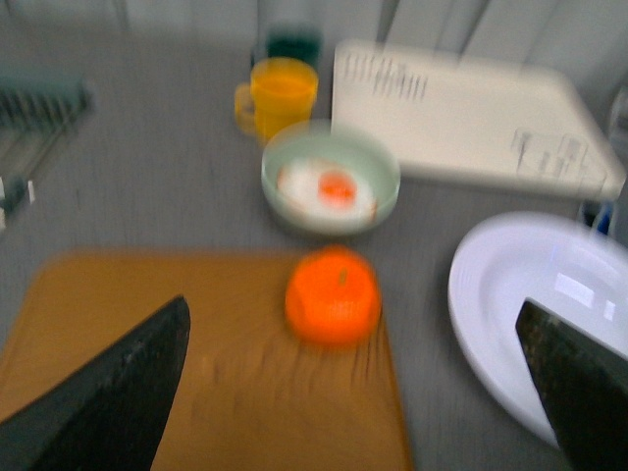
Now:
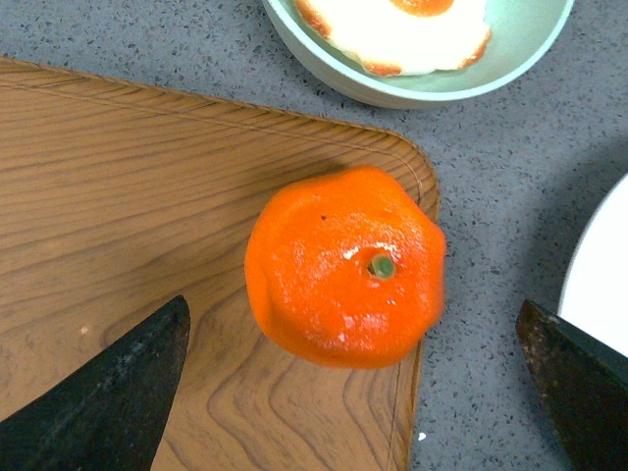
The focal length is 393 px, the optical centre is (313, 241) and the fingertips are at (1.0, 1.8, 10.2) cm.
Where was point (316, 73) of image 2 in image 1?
[300, 223]
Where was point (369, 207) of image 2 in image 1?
[333, 258]
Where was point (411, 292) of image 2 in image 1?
[359, 287]
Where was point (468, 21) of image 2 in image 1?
[367, 197]
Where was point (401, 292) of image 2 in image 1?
[354, 288]
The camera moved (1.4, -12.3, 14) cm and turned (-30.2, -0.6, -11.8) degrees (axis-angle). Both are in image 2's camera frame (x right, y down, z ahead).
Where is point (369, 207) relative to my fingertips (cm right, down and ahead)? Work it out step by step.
In image 1: (333, 258)
Lens distortion: small
Without the rotation = (333, 258) rotated by (30.2, 0.6, 11.8) degrees = (359, 41)
Shift in y = 41 - 207 = -166 px
Pixels from centre = 41 - 241 = -200 px
Depth = (focal length * move down - pixels from centre * move ahead) / shift = (393 * (-12.3) - (-200) * 14) / (-166) = (-4833.9 - (-2800)) / (-166) = -2033.9 / (-166) = 12.3 cm
Right of the camera = (x - centre x) * depth / focal length = (369 - 313) * 12.3 / 393 = 1.8 cm
Down from the camera = (y - centre y) * depth / focal length = (207 - 241) * 12.3 / 393 = -1.1 cm
Offset = (right, down, depth) - fingertips = (1.8, -1.1, 12.3) - (1.0, 1.8, 10.2) = (0.8, -2.9, 2.1) cm
Is that point where the fingertips would close? no
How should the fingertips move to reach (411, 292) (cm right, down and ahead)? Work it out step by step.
In image 1: (359, 287)
Lens distortion: small
Without the rotation = (359, 287) rotated by (30.2, 0.6, 11.8) degrees = (379, 82)
Shift in y = 82 - 292 = -210 px
Pixels from centre = 82 - 241 = -159 px
Depth = (focal length * move down - pixels from centre * move ahead) / shift = (393 * (-12.3) - (-159) * 14) / (-210) = (-4833.9 - (-2226)) / (-210) = -2607.9 / (-210) = 12.4 cm
Right of the camera = (x - centre x) * depth / focal length = (411 - 313) * 12.4 / 393 = 3.1 cm
Down from the camera = (y - centre y) * depth / focal length = (292 - 241) * 12.4 / 393 = 1.6 cm
Offset = (right, down, depth) - fingertips = (3.1, 1.6, 12.4) - (1.0, 1.8, 10.2) = (2.1, -0.2, 2.2) cm
Is that point where the fingertips would close? no
